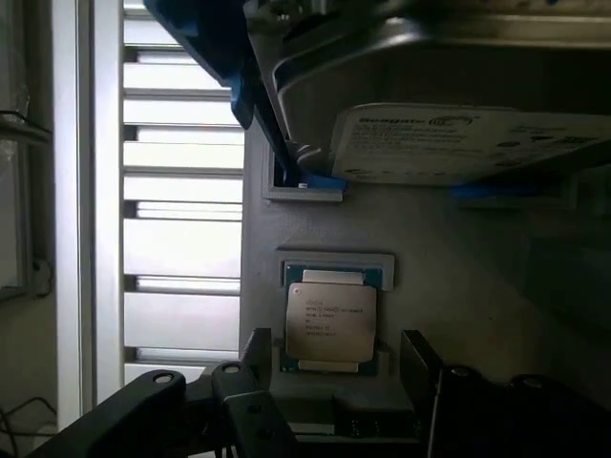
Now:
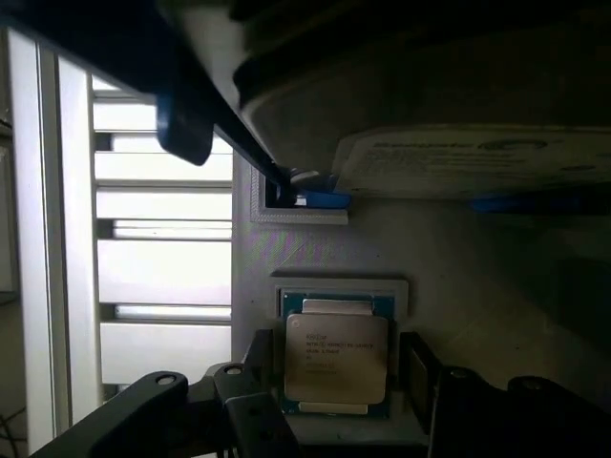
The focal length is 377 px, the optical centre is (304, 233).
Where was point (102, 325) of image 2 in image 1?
[126, 295]
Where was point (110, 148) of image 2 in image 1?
[135, 139]
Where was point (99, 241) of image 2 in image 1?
[125, 220]
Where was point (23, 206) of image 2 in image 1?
[59, 188]
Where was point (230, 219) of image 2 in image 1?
[241, 202]
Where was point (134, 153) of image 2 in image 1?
[156, 143]
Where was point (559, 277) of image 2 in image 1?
[527, 254]
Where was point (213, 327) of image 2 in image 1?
[224, 297]
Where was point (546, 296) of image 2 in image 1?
[515, 271]
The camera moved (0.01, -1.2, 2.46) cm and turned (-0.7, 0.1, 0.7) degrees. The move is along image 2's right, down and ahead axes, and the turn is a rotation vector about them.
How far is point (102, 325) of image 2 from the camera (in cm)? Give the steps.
Match in image 1: (126, 295)
Lens distortion: small
Corrected for the turn = (126, 295) rotated by (0.7, -0.1, -0.7) degrees = (126, 292)
Shift in y = 292 − 325 = -33 px
Pixels from centre = 292 − 233 = 59 px
Depth = (focal length × move down − pixels from centre × move ahead) ÷ shift = (377 × (-1.2) − 59 × 2.46) ÷ (-33) = (-452.4 − 145.14) ÷ (-33) = -597.54 ÷ (-33) = 18.1 cm
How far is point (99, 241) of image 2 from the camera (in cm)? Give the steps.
Match in image 1: (125, 220)
Lens distortion: small
Corrected for the turn = (125, 220) rotated by (0.7, -0.1, -0.7) degrees = (124, 218)
Shift in x = 124 − 99 = 25 px
Pixels from centre = 124 − 304 = -180 px
Depth = (focal length × move right − pixels from centre × move ahead) ÷ shift = (377 × 0.01 − (-180) × 2.46) ÷ 25 = (3.77 − (-442.8)) ÷ 25 = 446.57 ÷ 25 = 17.9 cm
